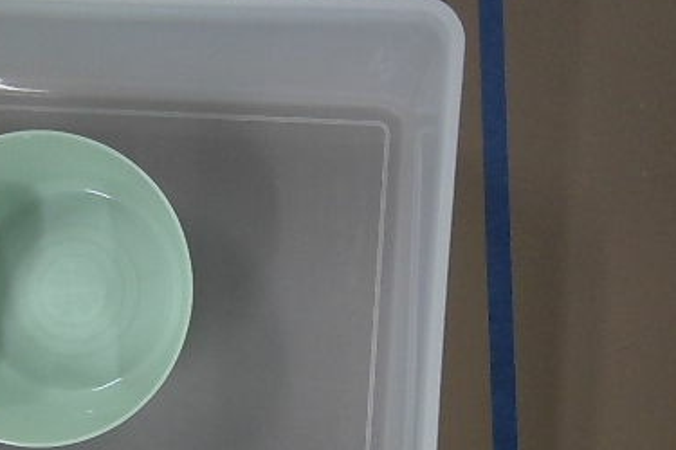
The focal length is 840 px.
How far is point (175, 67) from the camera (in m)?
0.321
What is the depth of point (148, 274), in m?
0.354
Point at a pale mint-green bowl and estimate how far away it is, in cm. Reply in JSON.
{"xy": [38, 281], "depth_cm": 36.0}
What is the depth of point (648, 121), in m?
0.340
